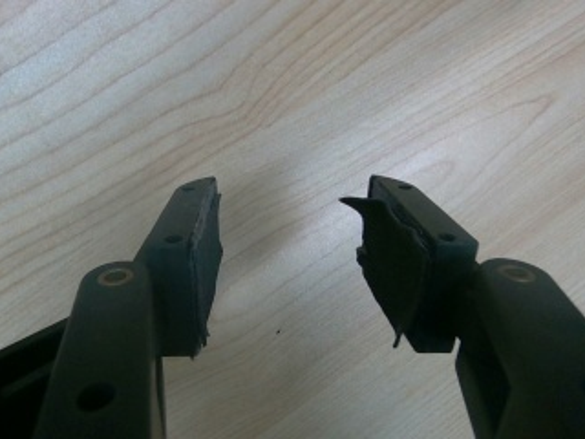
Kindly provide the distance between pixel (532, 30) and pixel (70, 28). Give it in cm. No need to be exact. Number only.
16

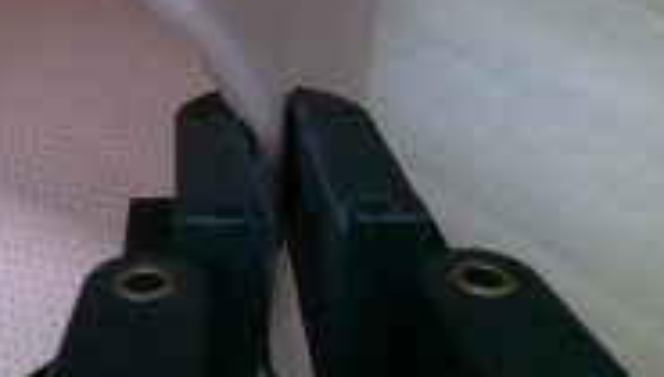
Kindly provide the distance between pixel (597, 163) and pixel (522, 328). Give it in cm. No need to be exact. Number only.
16

